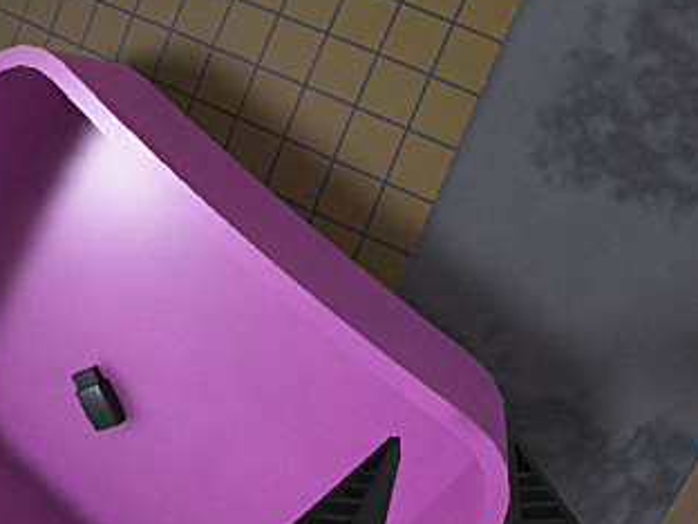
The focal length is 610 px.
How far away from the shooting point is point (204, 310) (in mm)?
233

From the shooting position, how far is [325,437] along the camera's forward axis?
0.765 feet

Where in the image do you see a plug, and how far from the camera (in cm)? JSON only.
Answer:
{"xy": [99, 399], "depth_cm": 24.5}

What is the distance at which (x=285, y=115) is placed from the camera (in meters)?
0.215

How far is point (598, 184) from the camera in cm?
19.7

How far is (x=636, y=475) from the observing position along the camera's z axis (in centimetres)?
21.5

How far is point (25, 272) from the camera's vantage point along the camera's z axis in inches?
9.91

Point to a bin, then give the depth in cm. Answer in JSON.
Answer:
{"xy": [180, 354], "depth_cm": 24.0}

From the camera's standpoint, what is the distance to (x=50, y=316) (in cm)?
25.3
